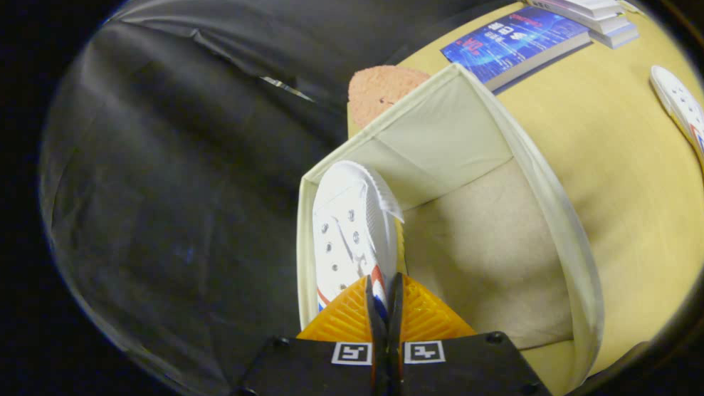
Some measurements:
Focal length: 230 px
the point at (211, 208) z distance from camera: 39cm.
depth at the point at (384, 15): 42cm.
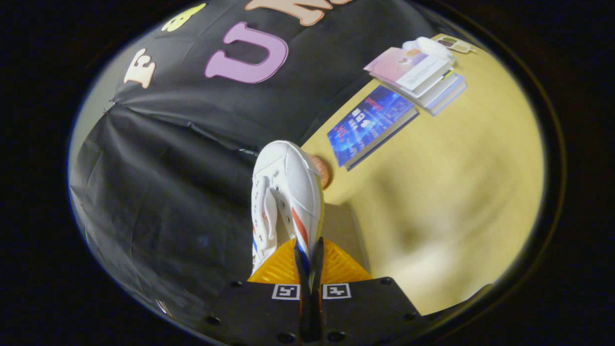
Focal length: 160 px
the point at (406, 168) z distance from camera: 30cm.
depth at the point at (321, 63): 49cm.
